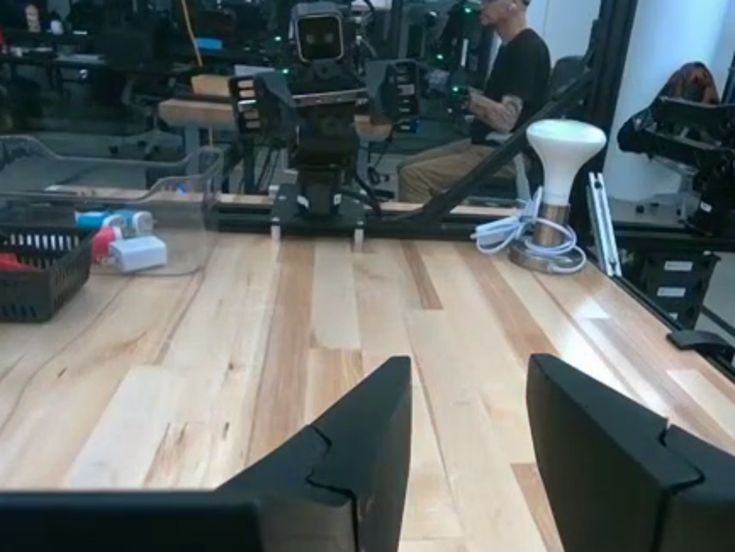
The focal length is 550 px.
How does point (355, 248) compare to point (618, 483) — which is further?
point (355, 248)

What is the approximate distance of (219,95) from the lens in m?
2.168

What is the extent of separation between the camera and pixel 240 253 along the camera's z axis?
66.9cm

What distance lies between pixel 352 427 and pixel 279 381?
0.363 m

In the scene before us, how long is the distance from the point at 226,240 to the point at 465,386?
394 mm

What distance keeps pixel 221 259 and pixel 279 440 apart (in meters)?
0.330

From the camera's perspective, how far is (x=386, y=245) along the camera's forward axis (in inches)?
28.58

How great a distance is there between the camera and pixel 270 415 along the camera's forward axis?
1.272 ft

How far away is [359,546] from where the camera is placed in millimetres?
60

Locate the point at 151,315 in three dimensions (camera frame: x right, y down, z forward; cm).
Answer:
(-19.2, 3.5, 51.6)

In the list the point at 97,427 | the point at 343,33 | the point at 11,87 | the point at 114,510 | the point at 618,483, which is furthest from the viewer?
the point at 11,87

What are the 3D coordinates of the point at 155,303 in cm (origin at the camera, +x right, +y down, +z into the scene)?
(-19.7, 2.6, 53.9)

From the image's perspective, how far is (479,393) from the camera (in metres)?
0.420

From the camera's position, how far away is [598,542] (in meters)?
0.071

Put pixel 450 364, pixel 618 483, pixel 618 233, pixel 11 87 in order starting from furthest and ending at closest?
pixel 11 87 > pixel 618 233 > pixel 450 364 > pixel 618 483

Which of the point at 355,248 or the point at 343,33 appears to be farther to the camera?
the point at 355,248

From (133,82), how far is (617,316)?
4094 millimetres

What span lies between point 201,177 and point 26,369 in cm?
24.3

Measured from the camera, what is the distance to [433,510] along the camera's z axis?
1.017ft

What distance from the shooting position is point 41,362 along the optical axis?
43.5 cm

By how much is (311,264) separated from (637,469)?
1.955 feet

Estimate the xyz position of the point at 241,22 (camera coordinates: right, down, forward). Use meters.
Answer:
(-0.784, -1.604, 3.596)

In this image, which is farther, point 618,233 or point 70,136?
point 70,136
